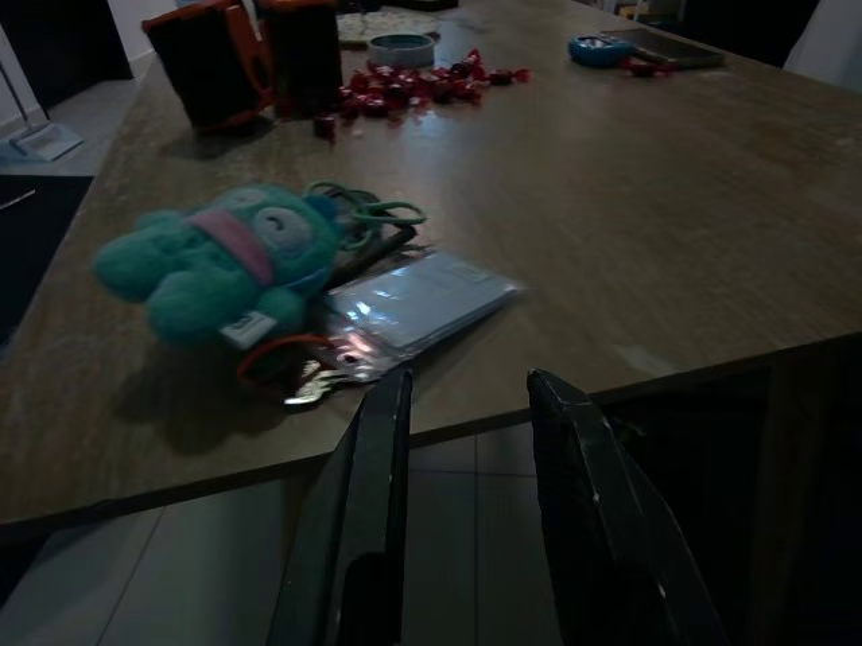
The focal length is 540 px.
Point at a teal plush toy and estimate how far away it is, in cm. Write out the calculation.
Pixel: (256, 249)
Edges: (98, 275), (336, 252)
Size in pixels = sqrt((336 - 98)**2 + (275 - 252)**2) = 239 px
Real size ~ 9.4 cm
Distance from the camera = focal length * real size / size in pixels = 540 * 9.4 / 239 = 21.2 cm
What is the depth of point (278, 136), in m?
0.452
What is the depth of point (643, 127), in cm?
46.4
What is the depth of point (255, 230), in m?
0.224
